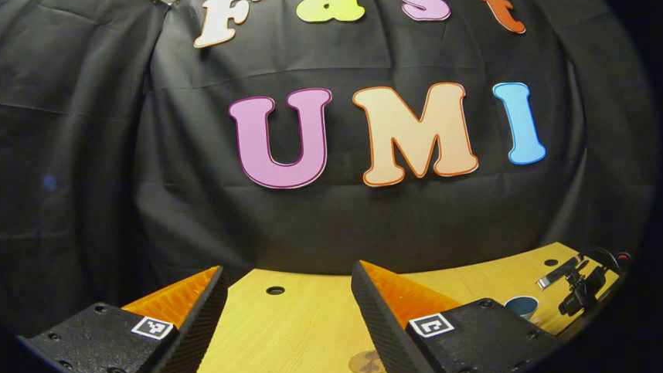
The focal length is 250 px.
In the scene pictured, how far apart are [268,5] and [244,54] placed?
0.912 ft

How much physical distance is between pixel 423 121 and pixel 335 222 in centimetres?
39.9

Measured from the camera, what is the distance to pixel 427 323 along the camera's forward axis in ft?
0.252

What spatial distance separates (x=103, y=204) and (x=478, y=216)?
1.123 m

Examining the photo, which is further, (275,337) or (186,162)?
(186,162)

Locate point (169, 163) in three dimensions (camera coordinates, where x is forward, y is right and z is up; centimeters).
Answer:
(65.7, -50.8, 7.2)

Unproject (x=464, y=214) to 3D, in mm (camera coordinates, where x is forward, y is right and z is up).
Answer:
(657, 397, -103)

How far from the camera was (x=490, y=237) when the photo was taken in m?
0.652

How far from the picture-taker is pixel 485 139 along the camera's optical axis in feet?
2.069

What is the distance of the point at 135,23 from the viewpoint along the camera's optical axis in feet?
1.734

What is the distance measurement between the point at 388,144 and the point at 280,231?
1.340ft

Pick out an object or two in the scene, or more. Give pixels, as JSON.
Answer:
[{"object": "coaster", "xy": [368, 363]}]

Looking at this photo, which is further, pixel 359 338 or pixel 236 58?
pixel 236 58

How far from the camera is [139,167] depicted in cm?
62.9

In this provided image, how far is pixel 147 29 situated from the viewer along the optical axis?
593 mm

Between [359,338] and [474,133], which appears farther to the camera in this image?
[474,133]

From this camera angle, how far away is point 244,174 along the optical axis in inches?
26.40

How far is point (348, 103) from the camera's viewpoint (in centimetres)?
63.8
